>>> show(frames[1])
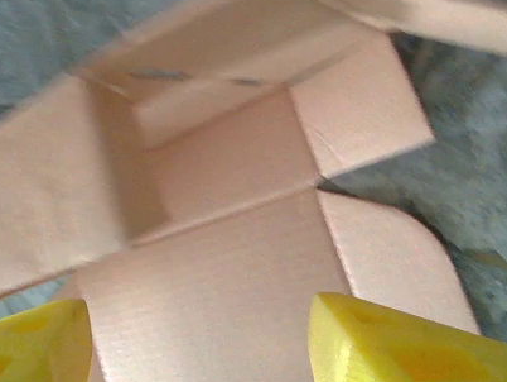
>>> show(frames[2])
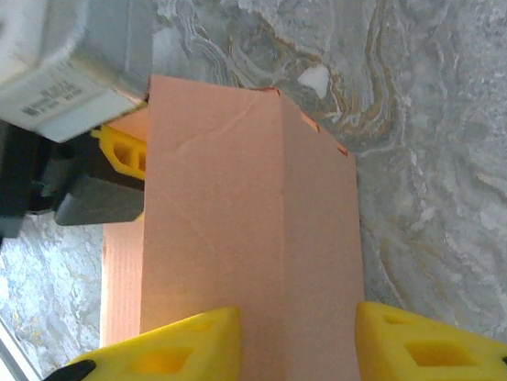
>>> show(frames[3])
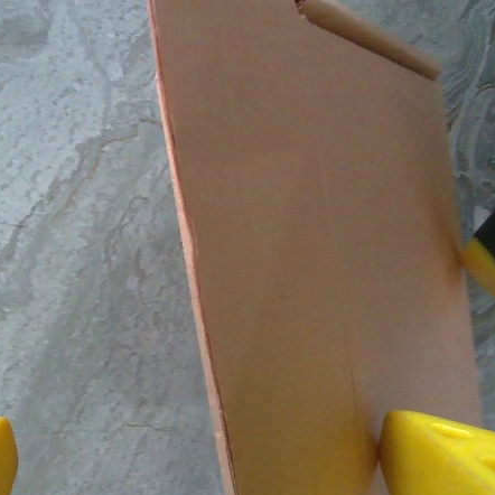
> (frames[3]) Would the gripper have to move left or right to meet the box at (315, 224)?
right
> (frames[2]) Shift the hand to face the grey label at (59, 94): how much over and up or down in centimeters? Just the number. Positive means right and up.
[-6.4, 5.3]
